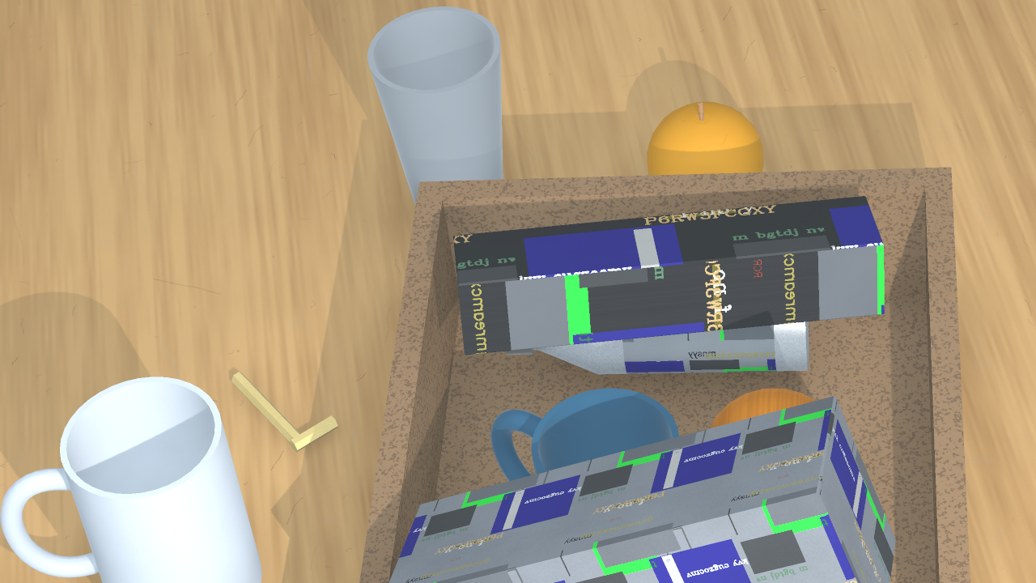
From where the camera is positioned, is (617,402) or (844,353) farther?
(844,353)

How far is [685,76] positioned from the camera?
1528 millimetres

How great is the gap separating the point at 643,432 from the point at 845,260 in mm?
124

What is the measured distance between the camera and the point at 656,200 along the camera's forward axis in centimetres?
135.9

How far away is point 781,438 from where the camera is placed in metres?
1.126

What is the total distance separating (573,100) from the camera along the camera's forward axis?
5.002ft

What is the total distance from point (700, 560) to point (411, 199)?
1.410 feet

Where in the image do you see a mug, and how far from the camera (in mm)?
(141, 457), 1296 mm

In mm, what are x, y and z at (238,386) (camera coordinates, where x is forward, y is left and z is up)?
(1393, 140, -47)

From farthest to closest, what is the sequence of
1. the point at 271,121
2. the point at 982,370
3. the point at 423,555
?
the point at 271,121 > the point at 982,370 > the point at 423,555

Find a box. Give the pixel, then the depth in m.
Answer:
[669, 274], 1.279 m

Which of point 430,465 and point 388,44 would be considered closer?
point 430,465

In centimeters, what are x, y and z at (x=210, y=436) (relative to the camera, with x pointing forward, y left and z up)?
(127.3, 14.0, -6.6)

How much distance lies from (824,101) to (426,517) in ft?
1.380

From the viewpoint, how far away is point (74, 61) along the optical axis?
5.234 feet

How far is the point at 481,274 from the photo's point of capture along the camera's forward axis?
1281 millimetres

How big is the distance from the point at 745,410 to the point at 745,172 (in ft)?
0.651

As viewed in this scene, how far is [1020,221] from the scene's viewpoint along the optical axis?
1421mm

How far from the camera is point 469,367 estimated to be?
54.59 inches
